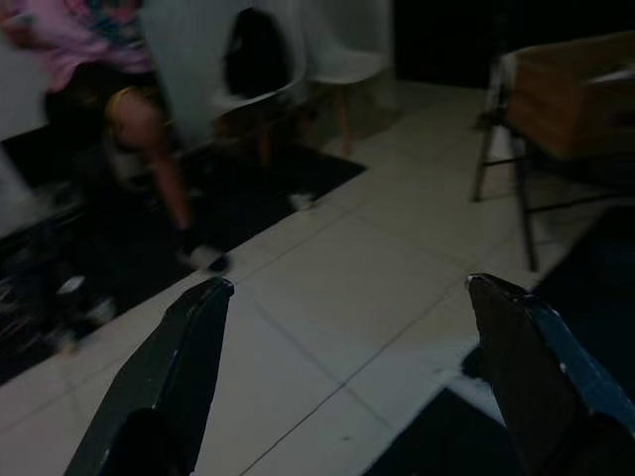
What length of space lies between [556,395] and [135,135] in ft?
4.030

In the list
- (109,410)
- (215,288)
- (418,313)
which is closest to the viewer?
(109,410)

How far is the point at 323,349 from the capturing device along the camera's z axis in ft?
3.544

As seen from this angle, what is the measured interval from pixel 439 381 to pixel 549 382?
0.967 metres

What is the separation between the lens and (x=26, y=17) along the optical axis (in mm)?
1064

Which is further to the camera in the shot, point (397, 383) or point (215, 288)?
point (397, 383)

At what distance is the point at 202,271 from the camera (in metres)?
1.407

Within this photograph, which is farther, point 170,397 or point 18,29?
point 18,29

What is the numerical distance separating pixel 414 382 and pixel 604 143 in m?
0.698

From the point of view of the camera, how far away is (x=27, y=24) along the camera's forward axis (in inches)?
42.05

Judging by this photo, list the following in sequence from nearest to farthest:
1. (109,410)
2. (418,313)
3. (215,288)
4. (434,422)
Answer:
(109,410) → (215,288) → (434,422) → (418,313)

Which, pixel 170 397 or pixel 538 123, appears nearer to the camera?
pixel 170 397

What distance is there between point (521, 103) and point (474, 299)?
109.8 centimetres

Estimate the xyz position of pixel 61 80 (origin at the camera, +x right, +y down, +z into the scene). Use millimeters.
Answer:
(-742, -444, 1148)

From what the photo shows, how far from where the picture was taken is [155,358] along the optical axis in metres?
0.073

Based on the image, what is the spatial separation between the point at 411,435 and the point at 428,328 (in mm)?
289

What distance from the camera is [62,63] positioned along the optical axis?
112.5cm

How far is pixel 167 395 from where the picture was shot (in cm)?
6.8

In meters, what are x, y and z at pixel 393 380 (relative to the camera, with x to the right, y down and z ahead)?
(0.168, 0.342, 0.979)

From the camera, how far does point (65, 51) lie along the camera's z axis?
111.2 centimetres

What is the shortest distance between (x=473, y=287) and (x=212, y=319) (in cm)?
7.3

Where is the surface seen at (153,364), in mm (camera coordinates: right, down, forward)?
(-30, 22, 72)

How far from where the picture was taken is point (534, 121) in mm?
1006
